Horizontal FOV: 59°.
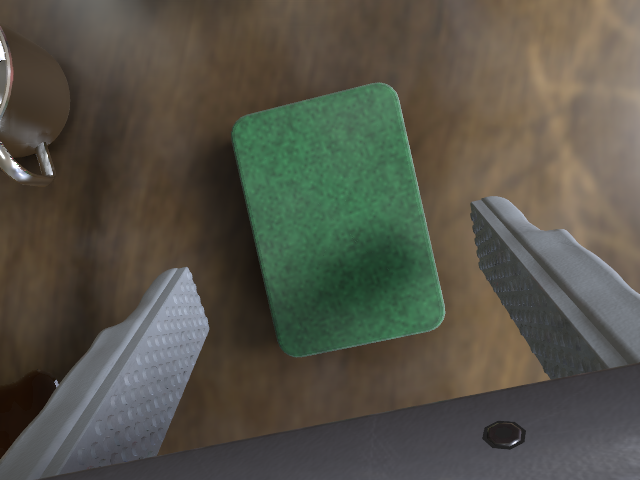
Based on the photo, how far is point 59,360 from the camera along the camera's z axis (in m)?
0.260

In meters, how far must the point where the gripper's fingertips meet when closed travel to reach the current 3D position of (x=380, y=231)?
0.034

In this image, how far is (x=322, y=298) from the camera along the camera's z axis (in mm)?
215

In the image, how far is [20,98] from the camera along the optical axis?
20.9 centimetres

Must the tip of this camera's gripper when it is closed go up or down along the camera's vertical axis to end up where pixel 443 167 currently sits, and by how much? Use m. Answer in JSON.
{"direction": "up", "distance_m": 0.040}

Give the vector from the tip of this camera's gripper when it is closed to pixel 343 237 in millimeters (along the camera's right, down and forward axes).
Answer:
(4, -10, 27)

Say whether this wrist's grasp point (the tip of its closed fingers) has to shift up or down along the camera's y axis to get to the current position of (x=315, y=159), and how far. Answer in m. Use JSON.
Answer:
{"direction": "up", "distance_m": 0.039}

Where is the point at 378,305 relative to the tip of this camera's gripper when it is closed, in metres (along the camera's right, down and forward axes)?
(0.017, 0.015, 0.027)

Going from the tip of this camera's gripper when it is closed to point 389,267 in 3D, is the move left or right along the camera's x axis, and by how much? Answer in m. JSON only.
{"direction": "right", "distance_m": 0.021}

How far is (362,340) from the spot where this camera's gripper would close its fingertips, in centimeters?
4.2

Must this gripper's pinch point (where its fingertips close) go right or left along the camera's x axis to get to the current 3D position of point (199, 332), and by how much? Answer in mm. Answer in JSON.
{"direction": "left", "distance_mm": 43}

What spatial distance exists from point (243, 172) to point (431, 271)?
0.080 m

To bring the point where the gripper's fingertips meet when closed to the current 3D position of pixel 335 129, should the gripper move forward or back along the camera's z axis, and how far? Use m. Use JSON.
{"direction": "forward", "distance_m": 0.026}

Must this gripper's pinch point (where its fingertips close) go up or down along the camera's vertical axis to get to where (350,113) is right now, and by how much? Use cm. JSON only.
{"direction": "up", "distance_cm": 5.6}

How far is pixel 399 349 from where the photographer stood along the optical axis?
0.804 feet

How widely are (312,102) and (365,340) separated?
9.1 centimetres

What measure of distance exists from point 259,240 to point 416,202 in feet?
0.199

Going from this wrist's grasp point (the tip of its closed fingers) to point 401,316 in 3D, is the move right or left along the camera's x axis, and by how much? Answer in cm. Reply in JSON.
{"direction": "right", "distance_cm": 2.6}

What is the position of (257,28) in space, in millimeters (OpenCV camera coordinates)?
(-27, -91, 244)

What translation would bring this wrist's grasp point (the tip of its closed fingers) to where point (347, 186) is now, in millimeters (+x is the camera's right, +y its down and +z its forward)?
(6, -29, 26)
